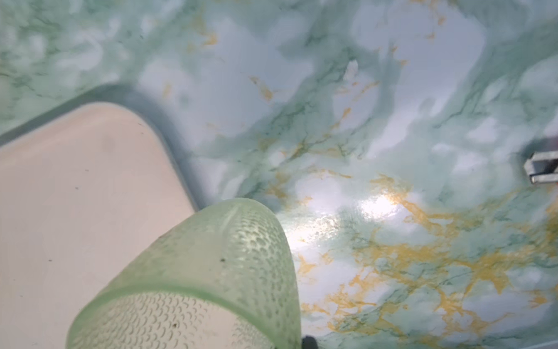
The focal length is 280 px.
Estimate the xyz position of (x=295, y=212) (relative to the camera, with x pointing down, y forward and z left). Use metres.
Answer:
(0.025, 0.188, -0.012)

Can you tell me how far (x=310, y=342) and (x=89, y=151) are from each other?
0.588 ft

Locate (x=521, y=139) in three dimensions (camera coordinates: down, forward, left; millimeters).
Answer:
(-19, 164, -146)

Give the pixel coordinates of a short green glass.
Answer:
(188, 298)

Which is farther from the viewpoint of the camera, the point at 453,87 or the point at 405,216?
the point at 405,216

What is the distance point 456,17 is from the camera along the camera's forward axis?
6.04 inches

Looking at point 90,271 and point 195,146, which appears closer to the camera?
point 195,146

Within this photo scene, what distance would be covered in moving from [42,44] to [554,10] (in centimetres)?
28.9

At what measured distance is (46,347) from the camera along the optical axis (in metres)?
0.235

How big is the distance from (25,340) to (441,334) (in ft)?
1.111

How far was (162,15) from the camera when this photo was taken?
16.7cm

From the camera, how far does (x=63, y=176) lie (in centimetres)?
19.4

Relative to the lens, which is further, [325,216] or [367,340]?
[367,340]

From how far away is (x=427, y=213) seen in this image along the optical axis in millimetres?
180

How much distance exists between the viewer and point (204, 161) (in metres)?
0.185

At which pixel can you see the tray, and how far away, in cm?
(42,194), 19.9 cm

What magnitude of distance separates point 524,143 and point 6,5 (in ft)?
1.032

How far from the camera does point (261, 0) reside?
0.527 ft

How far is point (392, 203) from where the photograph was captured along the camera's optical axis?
181 millimetres
